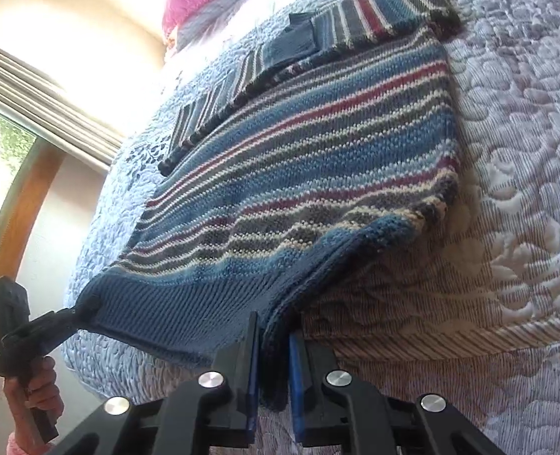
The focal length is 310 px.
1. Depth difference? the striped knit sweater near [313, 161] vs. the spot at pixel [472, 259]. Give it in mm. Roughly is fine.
Approximately 115 millimetres.
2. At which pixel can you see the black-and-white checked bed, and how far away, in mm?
I can't tell, because I don't see any black-and-white checked bed.
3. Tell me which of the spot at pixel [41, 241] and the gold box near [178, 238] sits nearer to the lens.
I don't see a gold box.
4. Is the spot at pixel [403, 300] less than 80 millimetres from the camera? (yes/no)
No.
